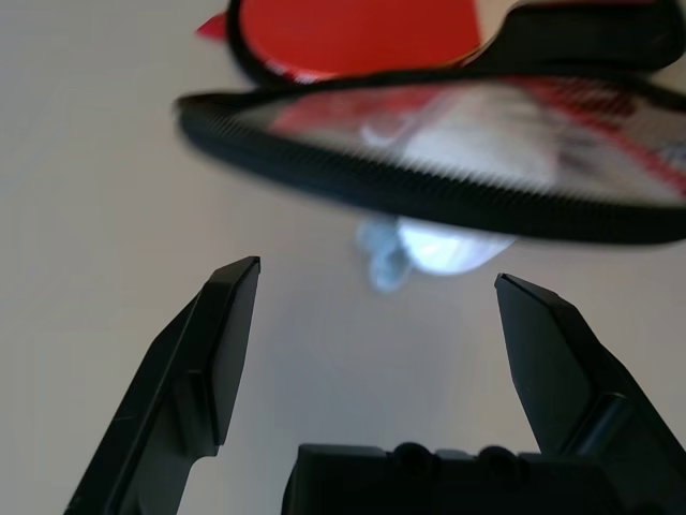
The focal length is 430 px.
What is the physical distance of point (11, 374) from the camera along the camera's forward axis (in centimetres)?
21.1

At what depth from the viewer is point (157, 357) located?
0.265 ft

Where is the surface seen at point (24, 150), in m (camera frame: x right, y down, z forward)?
(-0.194, -0.067, 0.255)

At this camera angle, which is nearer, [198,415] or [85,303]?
[198,415]

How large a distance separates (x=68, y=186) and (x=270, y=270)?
0.134 meters

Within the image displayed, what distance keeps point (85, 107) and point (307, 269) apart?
17.9 cm

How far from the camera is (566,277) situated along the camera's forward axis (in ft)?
0.682

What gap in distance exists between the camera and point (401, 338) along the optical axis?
20.4 centimetres

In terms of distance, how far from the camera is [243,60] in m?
0.255

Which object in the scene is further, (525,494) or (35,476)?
(35,476)

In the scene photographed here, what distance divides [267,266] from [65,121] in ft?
0.538

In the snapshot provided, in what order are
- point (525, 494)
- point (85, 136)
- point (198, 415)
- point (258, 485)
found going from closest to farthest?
point (525, 494) → point (198, 415) → point (258, 485) → point (85, 136)

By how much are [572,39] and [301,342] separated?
0.231 metres

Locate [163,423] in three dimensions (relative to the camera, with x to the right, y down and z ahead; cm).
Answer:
(-3.0, 2.8, 7.1)

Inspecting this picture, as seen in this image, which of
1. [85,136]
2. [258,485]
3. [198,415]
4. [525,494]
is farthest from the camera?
[85,136]

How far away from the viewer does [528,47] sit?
0.792 feet

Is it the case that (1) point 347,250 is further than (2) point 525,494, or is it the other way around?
(1) point 347,250

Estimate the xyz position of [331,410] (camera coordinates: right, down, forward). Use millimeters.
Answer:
(-6, 70, 197)

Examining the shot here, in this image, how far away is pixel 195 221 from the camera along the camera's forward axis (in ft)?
0.757

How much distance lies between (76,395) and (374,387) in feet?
0.474

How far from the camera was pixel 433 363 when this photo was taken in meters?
0.199

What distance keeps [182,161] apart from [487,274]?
0.180m

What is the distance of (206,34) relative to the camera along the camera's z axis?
0.900 ft
